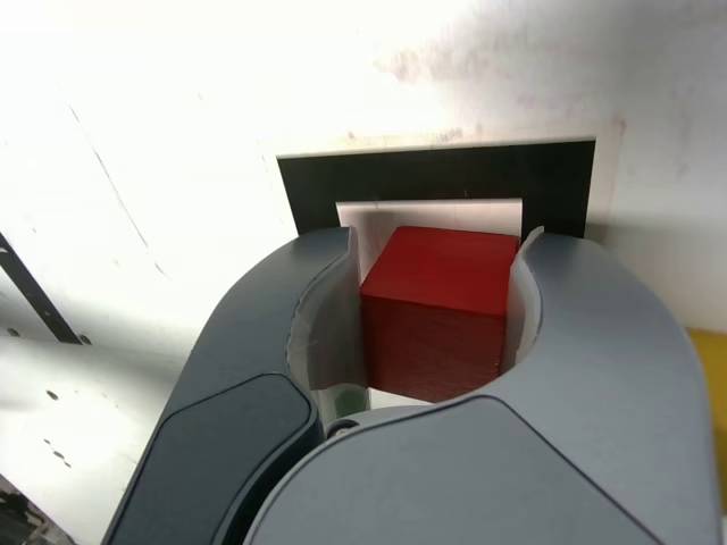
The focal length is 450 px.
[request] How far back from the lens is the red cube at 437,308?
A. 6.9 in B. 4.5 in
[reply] B
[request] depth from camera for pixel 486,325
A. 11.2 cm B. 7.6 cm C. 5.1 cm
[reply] A
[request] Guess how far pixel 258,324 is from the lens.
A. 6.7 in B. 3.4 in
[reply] B
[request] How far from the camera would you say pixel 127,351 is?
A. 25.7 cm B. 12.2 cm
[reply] A
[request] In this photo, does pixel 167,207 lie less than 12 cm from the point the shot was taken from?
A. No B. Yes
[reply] A
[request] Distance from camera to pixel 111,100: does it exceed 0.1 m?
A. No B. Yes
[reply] B
